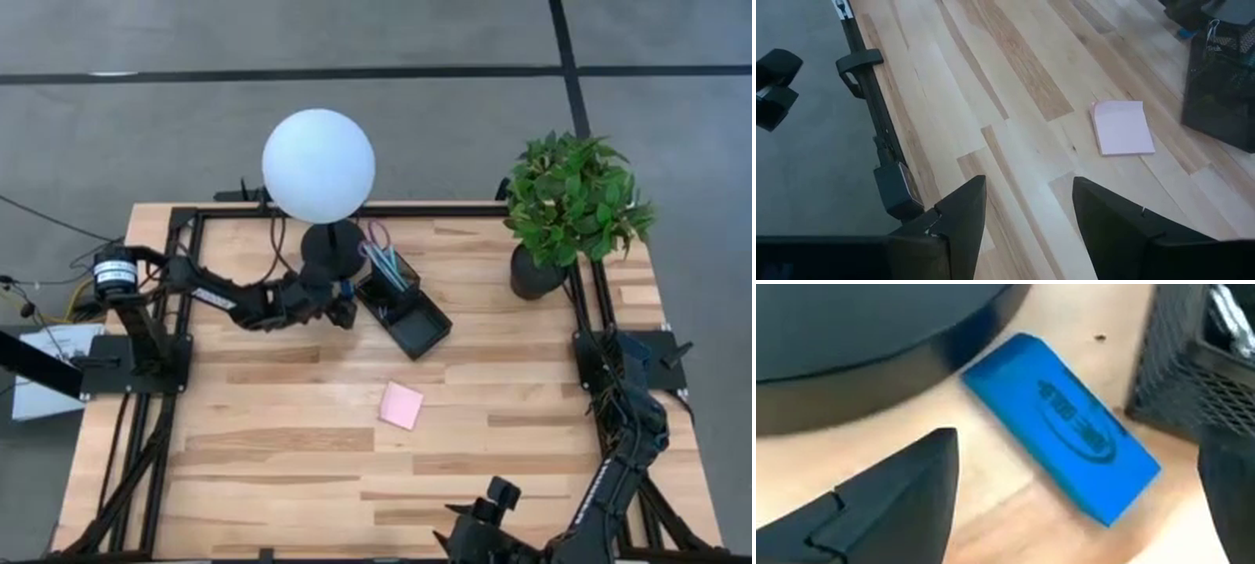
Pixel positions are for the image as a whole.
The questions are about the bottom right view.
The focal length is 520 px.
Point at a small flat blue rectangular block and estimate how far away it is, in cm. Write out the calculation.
Pixel: (1060, 424)
Edge pixels: (991, 350), (1132, 500)
Size in pixels = √((1132 - 991)² + (500 - 350)²) = 206 px
Physical size ≈ 4.8 cm
Depth = focal length · physical size / size in pixels = 520 · 4.8 / 206 = 12.1 cm
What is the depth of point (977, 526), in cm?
11.1
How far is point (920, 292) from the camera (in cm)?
10.4
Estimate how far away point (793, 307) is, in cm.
9.5
